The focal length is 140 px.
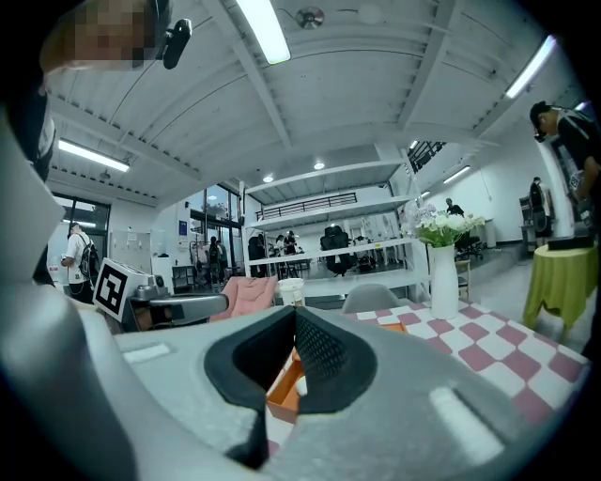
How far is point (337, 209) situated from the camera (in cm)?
136.6

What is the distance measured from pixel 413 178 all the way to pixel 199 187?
3655 millimetres

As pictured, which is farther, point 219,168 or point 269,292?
point 219,168

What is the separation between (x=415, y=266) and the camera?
1.472 metres

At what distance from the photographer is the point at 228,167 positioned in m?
2.336

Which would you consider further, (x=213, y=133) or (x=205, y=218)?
(x=205, y=218)

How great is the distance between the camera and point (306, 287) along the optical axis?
160.8cm

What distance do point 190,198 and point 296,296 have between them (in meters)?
5.606

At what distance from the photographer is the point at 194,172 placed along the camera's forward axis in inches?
90.50

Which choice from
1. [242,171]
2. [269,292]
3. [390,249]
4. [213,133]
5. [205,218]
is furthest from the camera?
[205,218]

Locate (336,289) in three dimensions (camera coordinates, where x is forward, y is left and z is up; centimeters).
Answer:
(139.4, -39.7, -53.8)

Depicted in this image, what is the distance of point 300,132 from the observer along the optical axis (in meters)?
1.959

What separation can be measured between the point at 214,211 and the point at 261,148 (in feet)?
14.874

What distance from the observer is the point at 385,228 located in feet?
13.246

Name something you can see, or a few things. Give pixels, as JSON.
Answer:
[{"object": "box", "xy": [282, 396]}]

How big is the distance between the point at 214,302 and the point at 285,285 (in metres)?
0.324

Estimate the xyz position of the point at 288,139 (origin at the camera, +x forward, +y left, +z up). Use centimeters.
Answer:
(189.8, 14.3, 149.0)

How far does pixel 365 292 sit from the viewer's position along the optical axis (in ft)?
2.569
